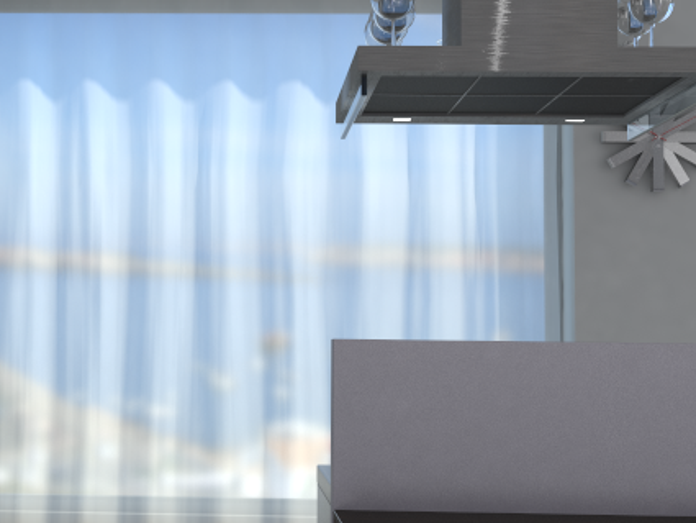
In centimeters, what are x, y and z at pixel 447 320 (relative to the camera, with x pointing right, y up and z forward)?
(46, -27, 687)

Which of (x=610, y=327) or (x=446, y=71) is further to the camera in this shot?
(x=610, y=327)

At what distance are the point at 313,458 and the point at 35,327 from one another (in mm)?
1437

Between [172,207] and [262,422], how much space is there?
1087 mm

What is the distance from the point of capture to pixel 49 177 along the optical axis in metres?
6.74

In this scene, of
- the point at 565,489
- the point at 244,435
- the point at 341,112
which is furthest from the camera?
the point at 244,435

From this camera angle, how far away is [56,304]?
669 centimetres

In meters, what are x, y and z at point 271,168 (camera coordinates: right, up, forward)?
(-0.36, 0.44, 6.86)

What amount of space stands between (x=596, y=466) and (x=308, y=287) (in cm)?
306

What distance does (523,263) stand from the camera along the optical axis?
6879 mm

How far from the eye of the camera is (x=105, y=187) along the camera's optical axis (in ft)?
22.2

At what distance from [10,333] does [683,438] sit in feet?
12.2

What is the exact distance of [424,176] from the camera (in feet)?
22.7

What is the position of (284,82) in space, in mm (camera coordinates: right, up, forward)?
(-304, 848, 6902)

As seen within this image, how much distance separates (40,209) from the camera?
6759 mm

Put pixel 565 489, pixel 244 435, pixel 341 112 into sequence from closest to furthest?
pixel 565 489 < pixel 341 112 < pixel 244 435

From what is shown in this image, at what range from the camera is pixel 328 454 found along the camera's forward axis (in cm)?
673

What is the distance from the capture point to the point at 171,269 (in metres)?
6.79

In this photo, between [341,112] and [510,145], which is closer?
[341,112]

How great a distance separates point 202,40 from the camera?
22.5ft

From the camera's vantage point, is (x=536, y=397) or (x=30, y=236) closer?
(x=536, y=397)

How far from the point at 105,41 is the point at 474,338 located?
222 cm

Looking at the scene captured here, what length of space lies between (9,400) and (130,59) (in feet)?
5.60
